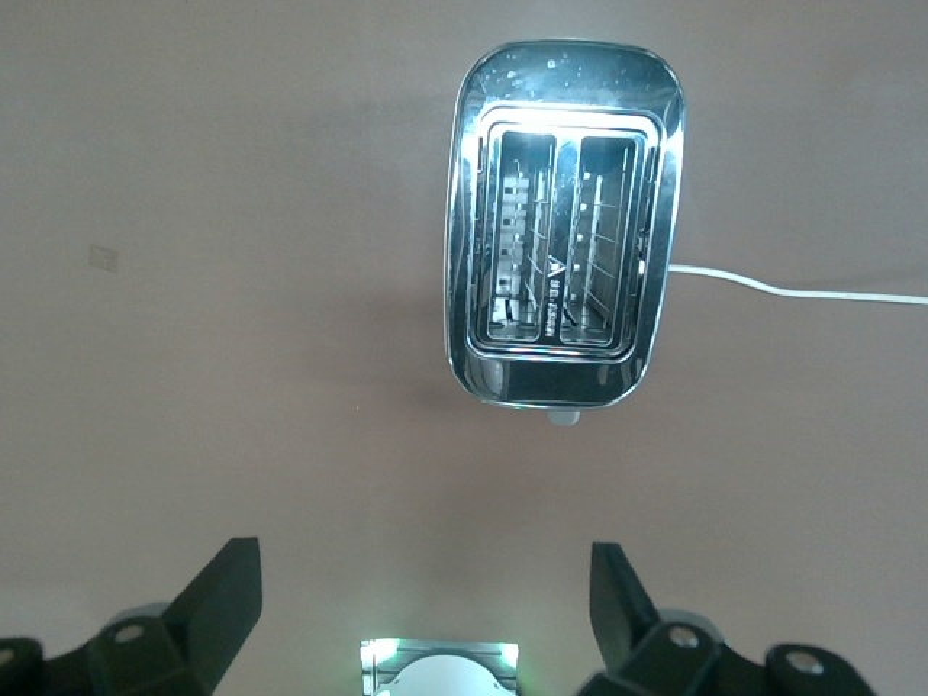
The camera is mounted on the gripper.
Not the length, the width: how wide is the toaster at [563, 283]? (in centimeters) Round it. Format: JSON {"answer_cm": 15}
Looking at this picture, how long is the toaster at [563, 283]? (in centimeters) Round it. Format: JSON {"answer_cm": 25}
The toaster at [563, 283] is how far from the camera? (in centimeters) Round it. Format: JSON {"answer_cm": 39}
